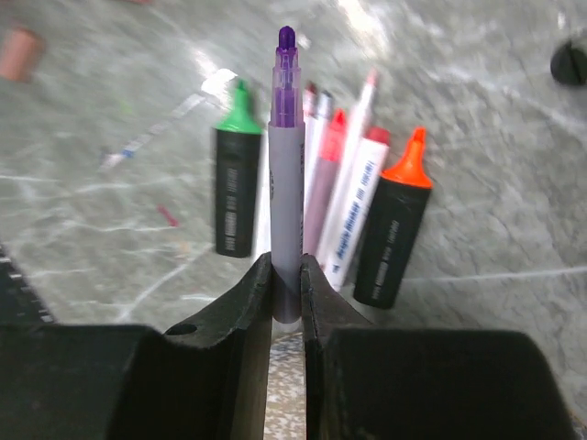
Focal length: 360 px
Is it pixel (462,199) or the uncapped purple marker at (285,174) that's farther from the camera?
Options: pixel (462,199) | the uncapped purple marker at (285,174)
-> pixel (462,199)
how far pixel (235,130) from the uncapped purple marker at (285,174)
Options: 6.1 in | 3.3 in
-> 3.3 in
In this picture, how far from the camera is pixel (490,236)?
Options: 16.8 in | 3.5 in | 7.7 in
-> 7.7 in
I'd like the distance from the camera to pixel (71,88).
Options: 8.5 in | 5.4 in
-> 8.5 in
